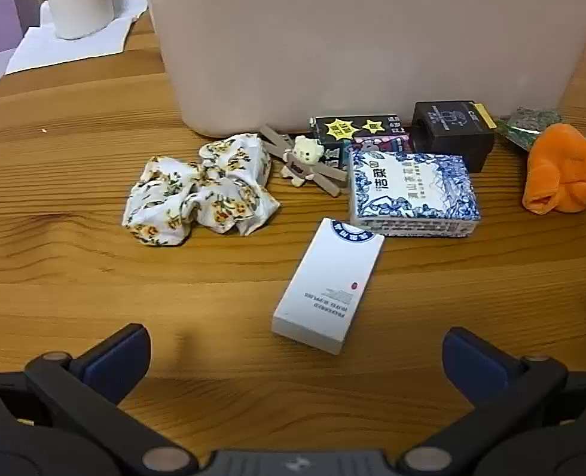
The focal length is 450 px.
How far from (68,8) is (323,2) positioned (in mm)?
310

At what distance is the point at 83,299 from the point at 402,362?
0.509 feet

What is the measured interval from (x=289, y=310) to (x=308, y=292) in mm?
12

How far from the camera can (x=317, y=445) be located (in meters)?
0.163

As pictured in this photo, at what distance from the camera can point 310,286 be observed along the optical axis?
19.2 cm

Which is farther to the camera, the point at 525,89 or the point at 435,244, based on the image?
the point at 525,89

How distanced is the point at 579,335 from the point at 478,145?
121mm

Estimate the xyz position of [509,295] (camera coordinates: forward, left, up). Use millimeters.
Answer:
(203, -108, -30)

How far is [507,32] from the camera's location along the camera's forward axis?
21.2 centimetres

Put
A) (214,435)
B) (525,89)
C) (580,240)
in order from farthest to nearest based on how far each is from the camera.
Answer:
(525,89), (580,240), (214,435)

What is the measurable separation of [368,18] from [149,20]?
291mm

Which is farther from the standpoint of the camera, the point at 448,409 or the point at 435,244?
the point at 435,244

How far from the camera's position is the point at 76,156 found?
27.1 centimetres

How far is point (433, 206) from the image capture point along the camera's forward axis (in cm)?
21.0

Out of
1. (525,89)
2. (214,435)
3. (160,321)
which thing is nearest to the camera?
(214,435)

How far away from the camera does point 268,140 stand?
0.854ft

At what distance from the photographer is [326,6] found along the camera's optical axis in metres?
0.194

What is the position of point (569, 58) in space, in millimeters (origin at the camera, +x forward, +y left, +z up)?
(233, -181, 115)

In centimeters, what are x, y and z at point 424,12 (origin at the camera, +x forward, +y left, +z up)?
(19.9, -6.7, 11.4)

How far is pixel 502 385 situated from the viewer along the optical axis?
9.7 cm

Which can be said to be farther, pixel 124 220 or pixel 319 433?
pixel 124 220

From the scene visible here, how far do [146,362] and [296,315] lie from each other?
68mm

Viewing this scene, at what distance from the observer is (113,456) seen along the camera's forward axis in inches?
2.43
